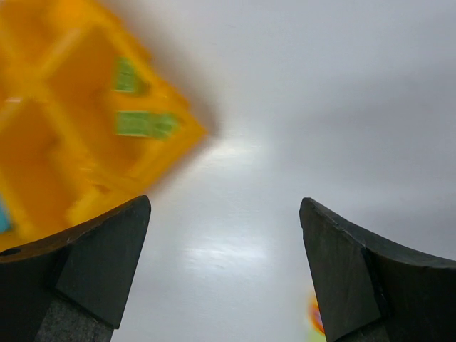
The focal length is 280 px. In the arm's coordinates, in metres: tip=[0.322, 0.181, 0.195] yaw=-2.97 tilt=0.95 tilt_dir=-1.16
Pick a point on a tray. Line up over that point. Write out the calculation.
Tray: at (57, 164)
Spot straight below the gripper: (279, 191)
Error right in the picture ~ -0.325 m
Error up in the picture ~ 0.034 m
Picture right, in the arm's axes = (cos(yaw), sin(yaw)) = (cos(-2.97), sin(-2.97)) = (-0.985, -0.171)
Picture up, in the arm's axes = (-sin(yaw), cos(yaw)) = (0.171, -0.985)
Move = error right * picture right + error up * picture up = -0.325 * (-0.985, -0.171) + 0.034 * (0.171, -0.985) = (0.326, 0.022) m
Target = tip + move = (0.322, 0.181) + (0.326, 0.022) = (0.648, 0.203) m
Length of the move = sqrt(0.326**2 + 0.022**2) = 0.327 m
Lined up already (within 0.02 m)? 0.327 >= 0.02, so no
